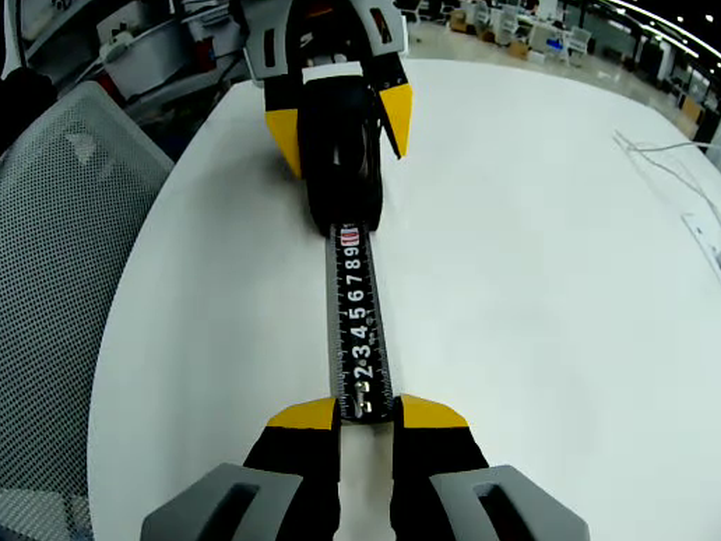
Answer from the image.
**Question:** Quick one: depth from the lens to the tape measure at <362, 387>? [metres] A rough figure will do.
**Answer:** 0.12 metres

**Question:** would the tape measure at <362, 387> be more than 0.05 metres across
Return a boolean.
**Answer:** false

